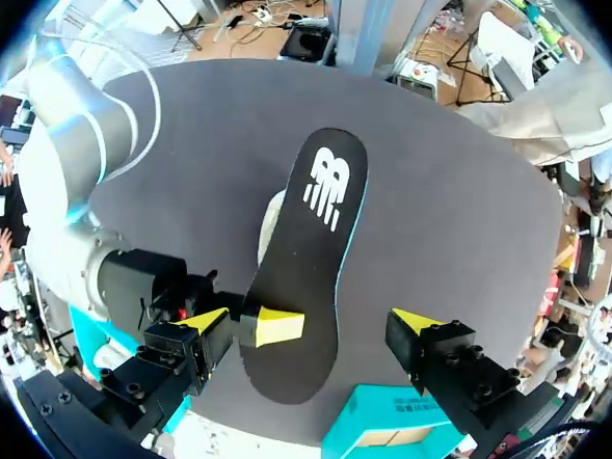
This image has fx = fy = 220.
Depth to the point at column 425, row 66, please. (in inches) Tell me briefly.
It's 27.1in away.
Depth to the point at column 424, row 79, please. (in inches) Tell me briefly.
It's 27.7in away.
Depth to the point at column 324, row 280, please. (in inches) Tell me briefly.
It's 6.5in away.
Depth to the point at column 166, row 359, please. (in inches) Tell me briefly.
It's 2.3in away.
Depth to the point at column 382, row 195, please. (in inches) Tell me briefly.
It's 14.8in away.
Depth to the point at column 315, row 195, please. (in inches) Tell me briefly.
It's 6.4in away.
If you stretched a string from the point at column 166, row 359 straight to the point at column 451, row 124, how long would it be in inches? Tell me briefly.
Around 21.2in, point to point.
The point at column 451, row 124 — depth in inches? Tell me briefly.
Its depth is about 13.9in.
